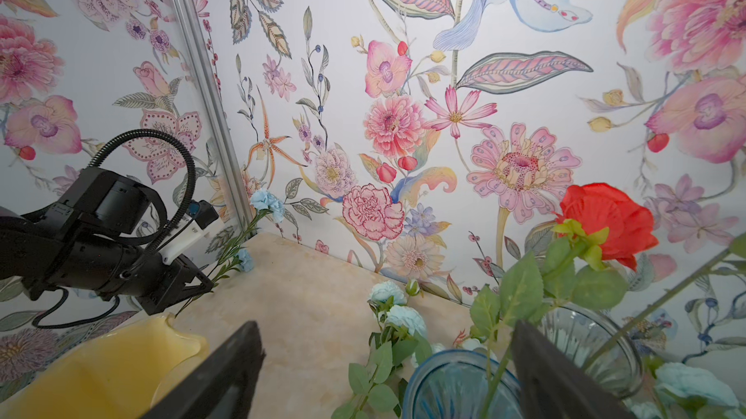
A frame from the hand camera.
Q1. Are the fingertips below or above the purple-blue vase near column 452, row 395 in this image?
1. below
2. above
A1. 2.

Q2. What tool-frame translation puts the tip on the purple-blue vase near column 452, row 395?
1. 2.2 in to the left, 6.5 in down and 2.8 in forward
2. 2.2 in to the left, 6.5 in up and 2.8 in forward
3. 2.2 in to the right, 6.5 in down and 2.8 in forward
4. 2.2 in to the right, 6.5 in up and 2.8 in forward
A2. 3.

